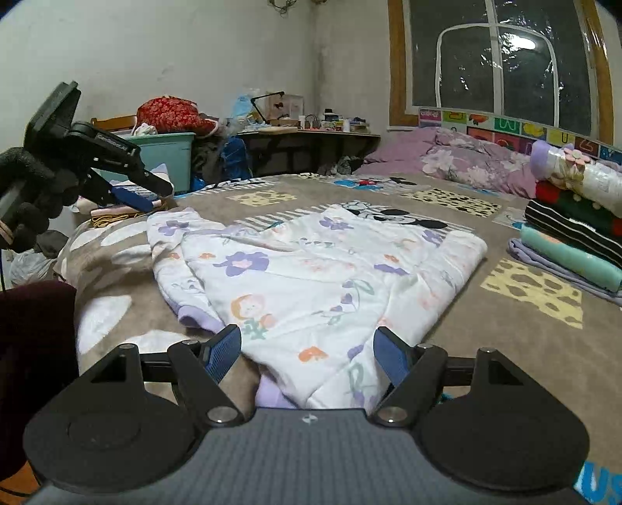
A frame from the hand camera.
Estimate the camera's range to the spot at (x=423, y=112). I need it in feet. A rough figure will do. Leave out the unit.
5
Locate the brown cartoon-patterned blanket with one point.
(x=525, y=330)
